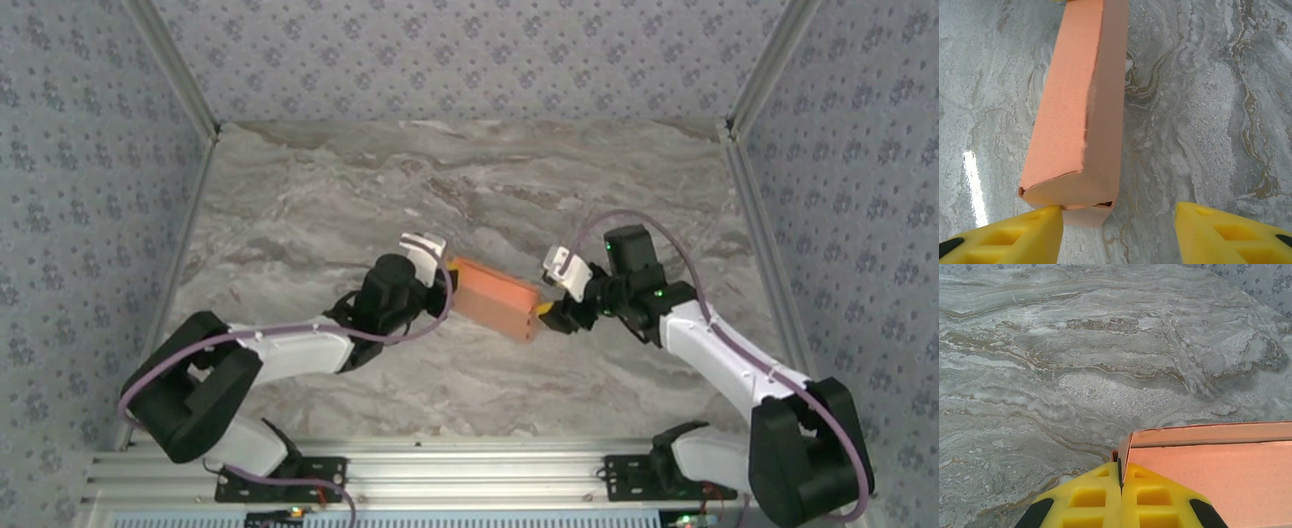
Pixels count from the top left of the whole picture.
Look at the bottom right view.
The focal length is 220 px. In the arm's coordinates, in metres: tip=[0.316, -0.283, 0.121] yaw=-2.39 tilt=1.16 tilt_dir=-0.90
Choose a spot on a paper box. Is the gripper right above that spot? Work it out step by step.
Paper box: pixel (1215, 467)
Where the gripper would land: (1096, 523)
Error right in the picture: about 0.045 m
Error up in the picture: about 0.007 m
Picture right, in the arm's axes = (cos(yaw), sin(yaw)) = (cos(-2.39), sin(-2.39)) = (-0.731, -0.683)
Picture up, in the arm's axes = (-sin(yaw), cos(yaw)) = (0.683, -0.731)
Move = error right * picture right + error up * picture up = 0.045 * (-0.731, -0.683) + 0.007 * (0.683, -0.731) = (-0.028, -0.036) m
Target = tip + move = (0.316, -0.283) + (-0.028, -0.036) = (0.288, -0.319) m
Length of the move = sqrt((-0.028)^2 + (-0.036)^2) = 0.046 m
Lined up (within 0.02 m)? 0.046 >= 0.02, so no
